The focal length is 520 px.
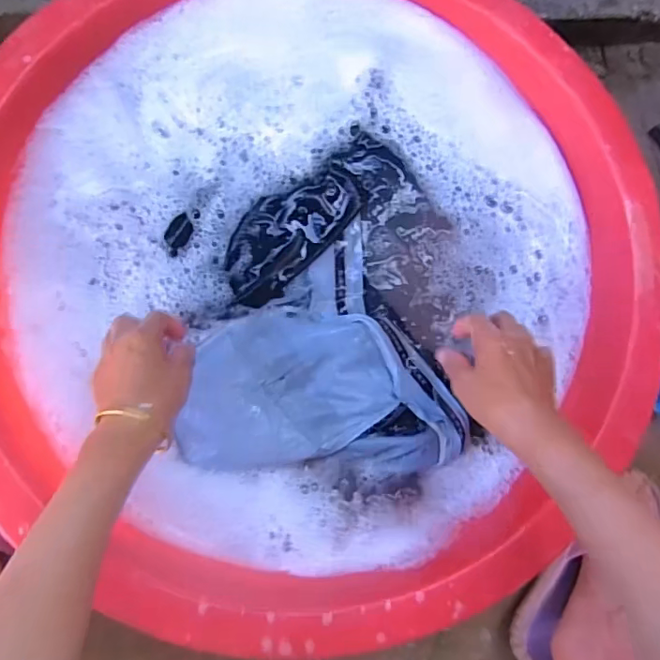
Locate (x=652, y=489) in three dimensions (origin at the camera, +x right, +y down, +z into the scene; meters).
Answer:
(0.380, 0.188, 0.614)

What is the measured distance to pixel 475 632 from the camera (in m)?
0.60

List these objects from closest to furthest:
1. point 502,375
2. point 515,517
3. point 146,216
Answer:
point 502,375, point 515,517, point 146,216

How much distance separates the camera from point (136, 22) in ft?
1.80

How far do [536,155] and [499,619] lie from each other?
1.730 feet

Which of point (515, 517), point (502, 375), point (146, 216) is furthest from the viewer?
point (146, 216)

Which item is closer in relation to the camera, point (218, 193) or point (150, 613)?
point (150, 613)

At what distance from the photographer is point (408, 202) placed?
579mm

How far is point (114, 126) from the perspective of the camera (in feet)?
1.78

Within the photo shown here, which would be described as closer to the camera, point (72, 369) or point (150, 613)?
point (150, 613)

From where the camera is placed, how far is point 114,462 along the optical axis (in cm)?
36.0

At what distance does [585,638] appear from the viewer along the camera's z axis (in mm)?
514

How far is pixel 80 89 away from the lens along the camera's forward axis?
53.7 centimetres

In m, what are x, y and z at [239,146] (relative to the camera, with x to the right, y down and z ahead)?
(-0.096, -0.194, 0.553)

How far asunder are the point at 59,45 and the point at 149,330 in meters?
0.32

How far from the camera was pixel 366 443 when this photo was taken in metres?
0.53

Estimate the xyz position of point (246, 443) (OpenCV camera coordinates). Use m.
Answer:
(-0.082, 0.112, 0.512)

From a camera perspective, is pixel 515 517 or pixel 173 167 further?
pixel 173 167

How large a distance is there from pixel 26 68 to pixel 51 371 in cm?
28.7

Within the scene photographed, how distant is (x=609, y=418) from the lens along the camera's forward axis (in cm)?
47.5

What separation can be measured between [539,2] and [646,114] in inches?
8.76

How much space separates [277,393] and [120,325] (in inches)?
6.43

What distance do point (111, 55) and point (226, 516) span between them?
1.602 feet
